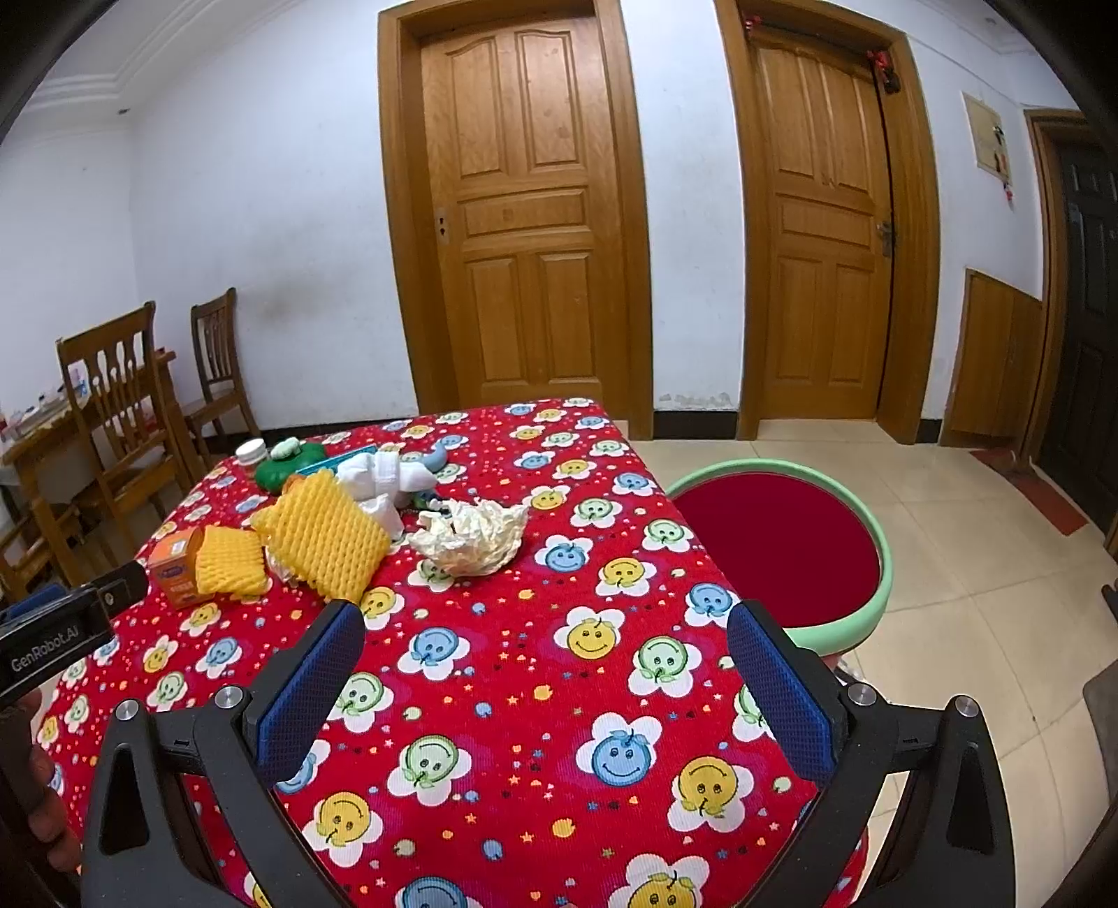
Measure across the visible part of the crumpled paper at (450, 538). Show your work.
Actual size ~ 7.3 cm
Edges: (409, 537), (521, 540)
Size in pixels = sqrt((521 - 409)**2 + (540 - 537)**2) = 112 px
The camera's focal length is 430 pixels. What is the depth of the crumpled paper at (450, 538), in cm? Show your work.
Depth = focal length * actual size / size in pixels = 430 * 7.3 / 112 = 28.0 cm
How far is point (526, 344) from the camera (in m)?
1.808
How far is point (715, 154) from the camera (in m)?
1.122
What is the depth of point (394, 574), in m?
0.281
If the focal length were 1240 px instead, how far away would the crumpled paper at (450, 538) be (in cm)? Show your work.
Depth = focal length * actual size / size in pixels = 1240 * 7.3 / 112 = 80.8 cm
